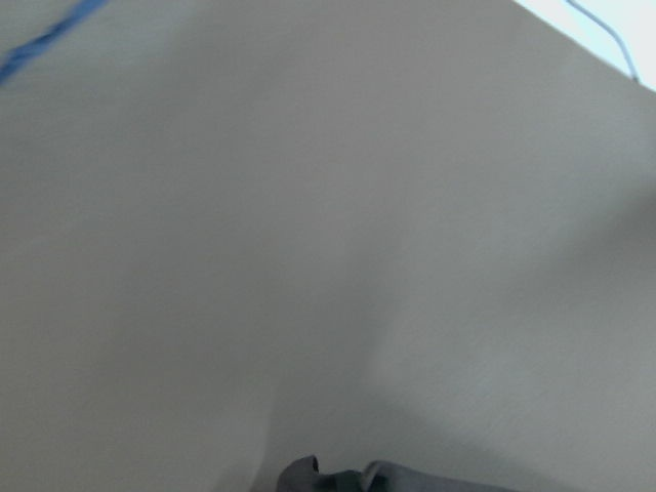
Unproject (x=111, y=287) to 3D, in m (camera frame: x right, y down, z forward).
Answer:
(-0.094, 0.017, 0.206)

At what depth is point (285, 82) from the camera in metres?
0.263

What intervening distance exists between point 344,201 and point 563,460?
0.162 metres

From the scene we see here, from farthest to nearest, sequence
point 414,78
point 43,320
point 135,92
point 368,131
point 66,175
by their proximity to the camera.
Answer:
point 414,78 > point 368,131 > point 135,92 > point 66,175 > point 43,320

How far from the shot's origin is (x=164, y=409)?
0.638 feet

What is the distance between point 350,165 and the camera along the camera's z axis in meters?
0.254

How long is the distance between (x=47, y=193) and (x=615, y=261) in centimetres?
29.7

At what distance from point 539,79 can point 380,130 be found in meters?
0.122

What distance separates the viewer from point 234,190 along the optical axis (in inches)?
9.23

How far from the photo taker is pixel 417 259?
0.798 feet

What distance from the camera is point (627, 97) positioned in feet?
1.045

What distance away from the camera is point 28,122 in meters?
0.223

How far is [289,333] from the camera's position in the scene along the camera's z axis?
0.216 meters

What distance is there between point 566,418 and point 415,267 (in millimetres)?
103

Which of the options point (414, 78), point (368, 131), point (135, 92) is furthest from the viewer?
point (414, 78)

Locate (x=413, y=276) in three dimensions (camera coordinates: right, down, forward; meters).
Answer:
(0.043, 0.014, 0.240)

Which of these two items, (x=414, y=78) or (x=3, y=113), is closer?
(x=3, y=113)

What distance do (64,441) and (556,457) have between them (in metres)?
0.213

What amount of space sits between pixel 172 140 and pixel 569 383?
232 mm

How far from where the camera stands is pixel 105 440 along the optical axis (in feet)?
0.610

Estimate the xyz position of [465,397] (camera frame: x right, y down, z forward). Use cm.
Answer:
(6.4, 6.9, 22.3)

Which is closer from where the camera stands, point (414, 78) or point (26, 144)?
point (26, 144)

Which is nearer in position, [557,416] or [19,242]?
[19,242]
